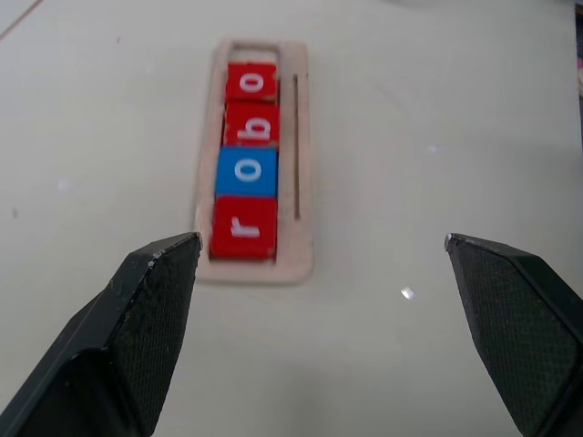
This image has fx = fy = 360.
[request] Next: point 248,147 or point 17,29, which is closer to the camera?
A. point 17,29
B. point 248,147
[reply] B
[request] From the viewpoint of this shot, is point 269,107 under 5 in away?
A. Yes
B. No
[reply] B
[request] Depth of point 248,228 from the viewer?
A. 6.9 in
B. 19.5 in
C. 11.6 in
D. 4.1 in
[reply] A
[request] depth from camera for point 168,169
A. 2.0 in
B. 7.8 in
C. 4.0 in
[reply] B
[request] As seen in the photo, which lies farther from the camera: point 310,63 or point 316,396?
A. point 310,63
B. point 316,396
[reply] A
